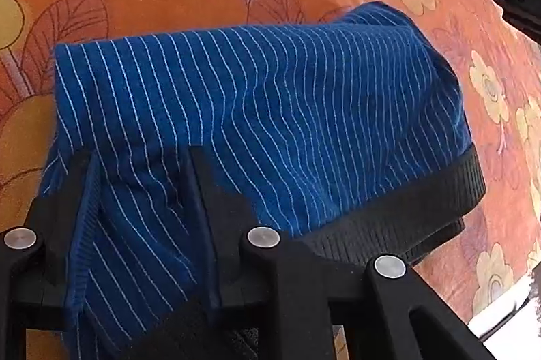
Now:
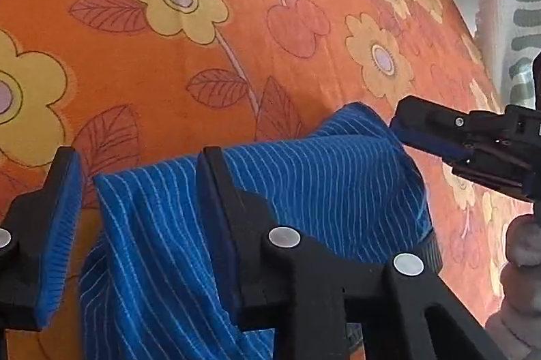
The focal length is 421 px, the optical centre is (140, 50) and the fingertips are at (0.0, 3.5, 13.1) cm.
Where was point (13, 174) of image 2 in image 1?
out of view
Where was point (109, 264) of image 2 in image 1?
[61, 147]
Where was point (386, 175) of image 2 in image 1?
[417, 74]
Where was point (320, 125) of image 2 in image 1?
[326, 17]
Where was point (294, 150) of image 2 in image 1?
[295, 34]
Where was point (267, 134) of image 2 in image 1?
[260, 19]
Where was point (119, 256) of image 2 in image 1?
[71, 136]
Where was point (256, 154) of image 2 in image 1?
[248, 36]
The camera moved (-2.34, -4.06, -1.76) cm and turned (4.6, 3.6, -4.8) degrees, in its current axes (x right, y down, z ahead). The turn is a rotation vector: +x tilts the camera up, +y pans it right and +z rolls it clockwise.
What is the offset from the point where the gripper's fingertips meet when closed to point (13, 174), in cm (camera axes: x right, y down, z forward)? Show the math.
Same point in image 1: out of view, so can't triangulate
Depth by eye ≈ 16.0 cm
Right of the camera ≈ -5.1 cm
Down from the camera ≈ 5.0 cm
From the fingertips = (right, down, depth) - fingertips = (-5.1, 5.0, 16.0) - (0.0, 3.5, 13.1) = (-5.1, 1.5, 2.9) cm
Between the fingers? no
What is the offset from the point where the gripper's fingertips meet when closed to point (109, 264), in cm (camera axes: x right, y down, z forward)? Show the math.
Same point in image 1: (61, 147)
Lens distortion: too large to triangulate
Depth by eye ≈ 13.2 cm
Right of the camera ≈ -1.1 cm
Down from the camera ≈ 7.4 cm
From the fingertips = (right, down, depth) - fingertips = (-1.1, 7.4, 13.2) - (0.0, 3.5, 13.1) = (-1.1, 3.9, 0.1) cm
Between the fingers? no
